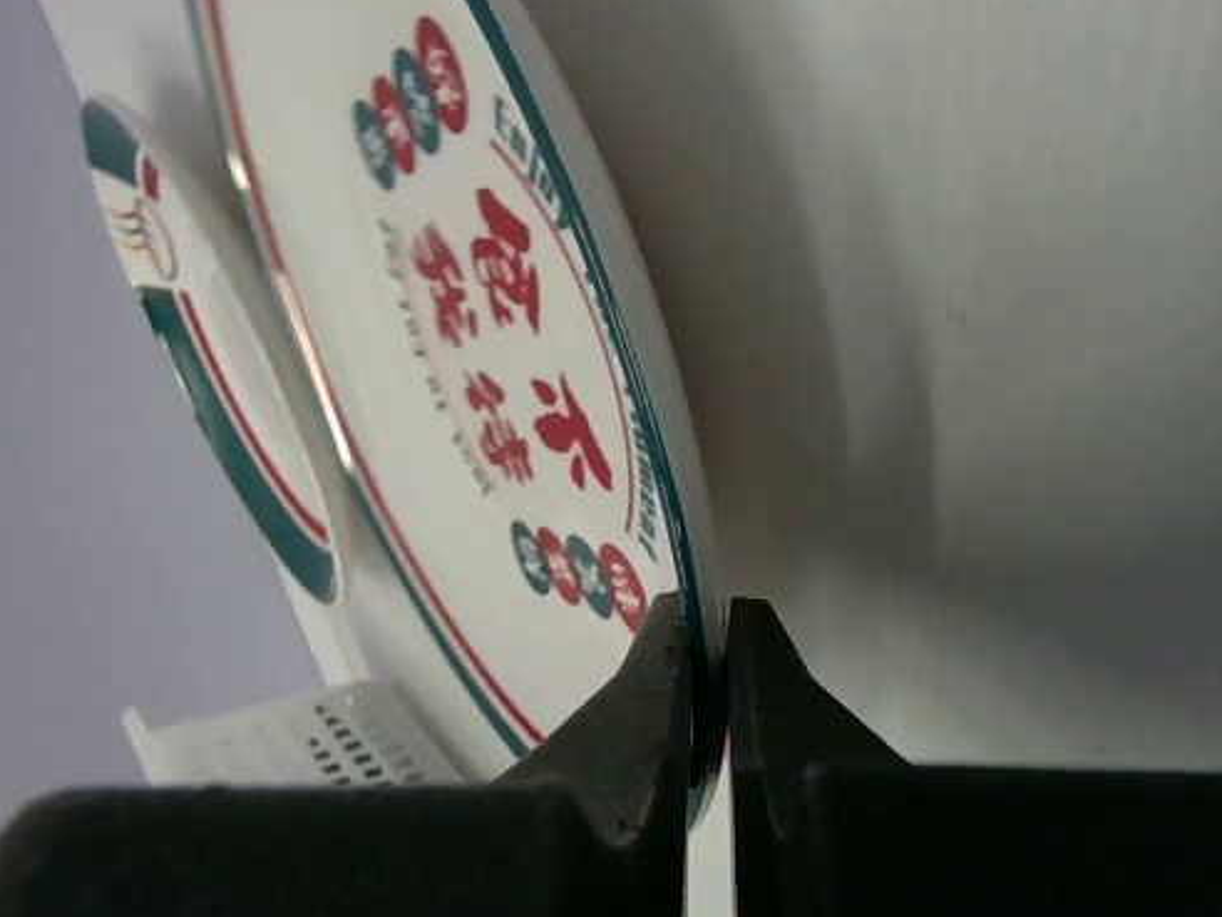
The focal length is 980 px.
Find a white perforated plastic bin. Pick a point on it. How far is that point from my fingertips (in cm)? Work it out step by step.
Where the fingertips would meet: at (707, 627), depth ≈ 14.9 cm
White perforated plastic bin: at (351, 734), depth ≈ 43.0 cm
Forward = object depth - fingertip depth = 43.0 - 14.9 = 28.1 cm
Right of the fingertips ≈ -16.1 cm
Down from the fingertips ≈ 9.2 cm
Distance = √(forward² + right² + down²) = √(28.1² + (-16.1)² + 9.2²) = 33.7 cm
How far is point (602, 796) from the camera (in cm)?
7.7
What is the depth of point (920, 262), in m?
0.111
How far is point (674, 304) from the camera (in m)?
0.152
